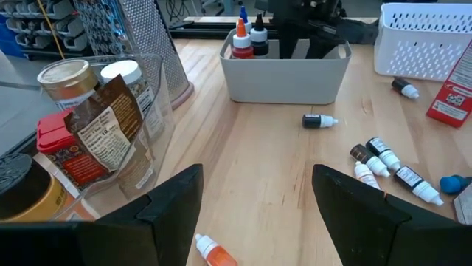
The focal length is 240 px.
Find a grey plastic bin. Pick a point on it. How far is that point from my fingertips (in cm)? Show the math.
Where the fingertips would meet: pixel (260, 176), depth ≈ 11.0 cm
Grey plastic bin: pixel (299, 80), depth ≈ 33.1 cm
Ahead = object depth - fingertip depth = 33.1 - 11.0 = 22.1 cm
Right of the fingertips ≈ 7.5 cm
Down from the fingertips ≈ -9.4 cm
Straight-line distance = sqrt(ahead^2 + right^2 + down^2) = sqrt(22.1^2 + 7.5^2 + (-9.4)^2) = 25.2 cm
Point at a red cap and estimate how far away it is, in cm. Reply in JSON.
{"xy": [54, 139], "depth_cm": 22.9}
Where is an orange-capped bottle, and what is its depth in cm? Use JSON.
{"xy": [207, 247], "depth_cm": 21.4}
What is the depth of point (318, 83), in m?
0.33
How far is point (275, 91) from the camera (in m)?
0.36
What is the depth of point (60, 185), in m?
0.20
